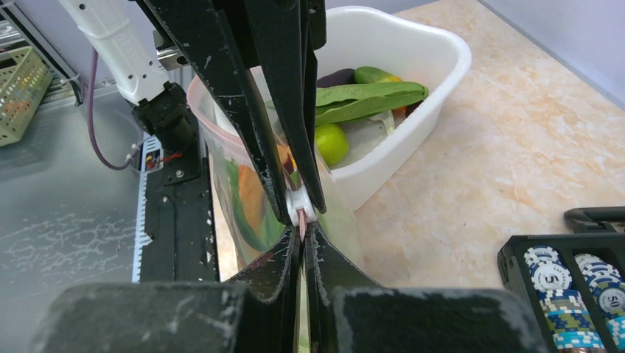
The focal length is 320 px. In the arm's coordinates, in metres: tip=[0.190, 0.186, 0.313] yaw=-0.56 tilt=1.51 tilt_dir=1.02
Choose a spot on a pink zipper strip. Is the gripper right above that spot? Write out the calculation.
Pink zipper strip: pixel (303, 220)
Going straight down, the gripper lands at: (304, 223)
Gap right in the picture ~ 0.004 m
Gap up in the picture ~ -0.013 m
Picture right, in the arm's axes = (cos(yaw), sin(yaw)) = (cos(-0.56), sin(-0.56)) = (0.847, -0.531)
Picture up, in the arm's axes = (-sin(yaw), cos(yaw)) = (0.531, 0.847)
Move = gap right * picture right + gap up * picture up = 0.004 * (0.847, -0.531) + (-0.013) * (0.531, 0.847) = (-0.004, -0.013) m
Target = tip + move = (0.190, 0.186) + (-0.004, -0.013) = (0.186, 0.173) m
Length of the move = sqrt((-0.004)**2 + (-0.013)**2) = 0.014 m
Lined up (within 0.02 m)? 0.014 < 0.02, so yes
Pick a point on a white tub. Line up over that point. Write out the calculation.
White tub: pixel (443, 58)
Going straight down, the gripper lands at: (304, 223)
Gap right in the picture ~ 0.187 m
Gap up in the picture ~ 0.369 m
Picture right, in the arm's axes = (cos(yaw), sin(yaw)) = (cos(-0.56), sin(-0.56)) = (0.847, -0.531)
Picture up, in the arm's axes = (-sin(yaw), cos(yaw)) = (0.531, 0.847)
Move = gap right * picture right + gap up * picture up = 0.187 * (0.847, -0.531) + 0.369 * (0.531, 0.847) = (0.354, 0.213) m
Target = tip + move = (0.190, 0.186) + (0.354, 0.213) = (0.544, 0.399) m
Length of the move = sqrt(0.354**2 + 0.213**2) = 0.413 m
Lined up before moving (within 0.02 m)? 0.413 >= 0.02, so no
